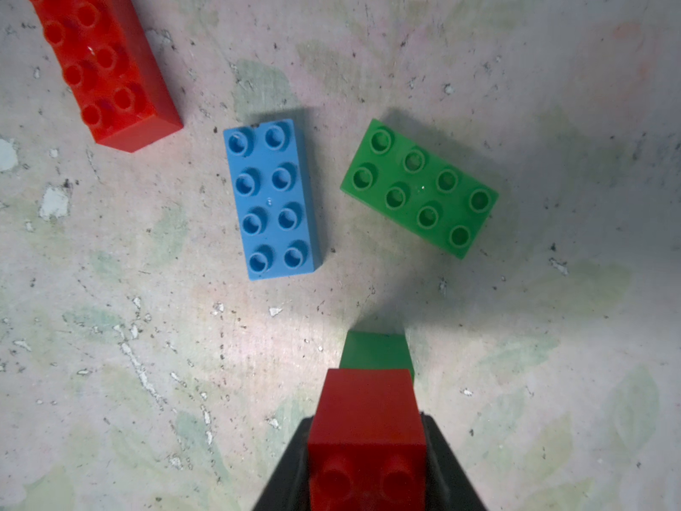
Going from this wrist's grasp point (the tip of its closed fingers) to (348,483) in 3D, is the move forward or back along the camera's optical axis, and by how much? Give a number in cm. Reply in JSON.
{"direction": "back", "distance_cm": 2.4}

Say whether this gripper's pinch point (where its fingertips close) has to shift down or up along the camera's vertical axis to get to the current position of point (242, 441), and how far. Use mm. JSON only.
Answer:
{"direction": "down", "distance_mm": 48}

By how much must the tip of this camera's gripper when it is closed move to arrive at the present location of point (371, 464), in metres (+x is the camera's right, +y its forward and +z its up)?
(0.001, -0.024, 0.005)

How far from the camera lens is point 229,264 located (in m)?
0.16

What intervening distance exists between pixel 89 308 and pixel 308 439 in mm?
166

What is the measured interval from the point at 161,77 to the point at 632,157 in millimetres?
232

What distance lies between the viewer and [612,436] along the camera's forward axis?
143mm

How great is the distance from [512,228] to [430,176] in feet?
0.17

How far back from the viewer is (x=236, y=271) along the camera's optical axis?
160 millimetres

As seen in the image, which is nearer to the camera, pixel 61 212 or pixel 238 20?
pixel 238 20

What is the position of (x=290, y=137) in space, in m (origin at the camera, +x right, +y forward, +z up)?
(-0.022, 0.131, 0.049)

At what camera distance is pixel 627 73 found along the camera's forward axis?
127mm

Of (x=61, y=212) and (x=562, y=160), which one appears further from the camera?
(x=61, y=212)

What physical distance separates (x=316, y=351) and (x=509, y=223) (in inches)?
4.69

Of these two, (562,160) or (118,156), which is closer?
(562,160)

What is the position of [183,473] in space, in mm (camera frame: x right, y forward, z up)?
(-94, 176, -122)

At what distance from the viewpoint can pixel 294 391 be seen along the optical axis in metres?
0.16

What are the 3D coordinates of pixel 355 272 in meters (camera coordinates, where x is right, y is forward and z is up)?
(0.008, 0.152, -0.009)

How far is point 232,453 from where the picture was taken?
170 millimetres

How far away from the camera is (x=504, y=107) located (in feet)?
0.44

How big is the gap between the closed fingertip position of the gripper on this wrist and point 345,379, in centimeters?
1.5

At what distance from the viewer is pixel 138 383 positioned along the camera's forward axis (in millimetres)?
173

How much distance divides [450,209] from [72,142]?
19.6 cm

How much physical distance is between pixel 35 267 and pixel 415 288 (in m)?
0.21

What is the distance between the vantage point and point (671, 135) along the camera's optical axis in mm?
127
